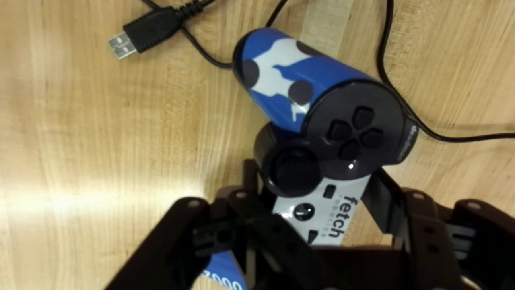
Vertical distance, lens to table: 19 cm
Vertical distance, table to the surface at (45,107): 0 cm
